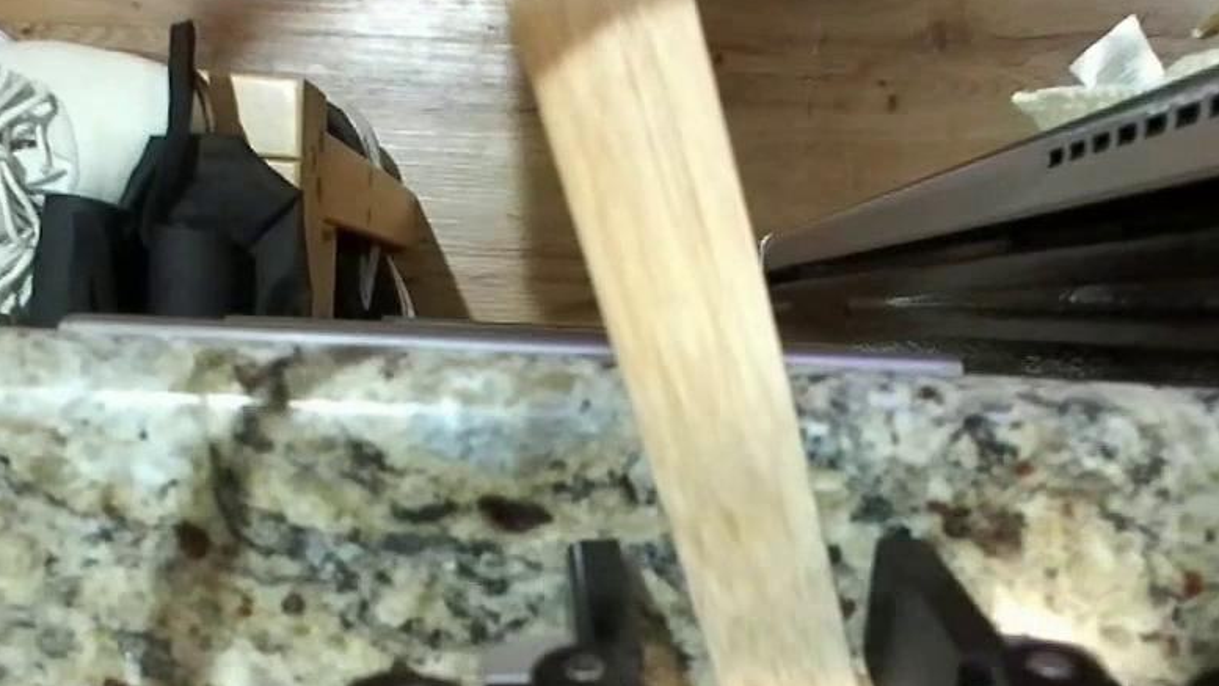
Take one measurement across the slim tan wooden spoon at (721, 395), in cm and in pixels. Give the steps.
Real span ≈ 2.1 cm
Edge pixels: (634, 419), (789, 378)
Span in pixels = √((789 - 634)² + (419 - 378)²) = 160 px
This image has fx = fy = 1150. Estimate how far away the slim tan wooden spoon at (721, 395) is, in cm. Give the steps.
Distance from the camera = focal length · real span / span in pixels = 1150 · 2.1 / 160 = 15.1 cm
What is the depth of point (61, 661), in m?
0.179
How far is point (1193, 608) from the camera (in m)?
0.171
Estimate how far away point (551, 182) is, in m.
1.015
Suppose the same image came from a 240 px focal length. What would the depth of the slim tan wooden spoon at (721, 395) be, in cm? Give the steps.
Distance from the camera = focal length · real span / span in pixels = 240 · 2.1 / 160 = 3.1 cm
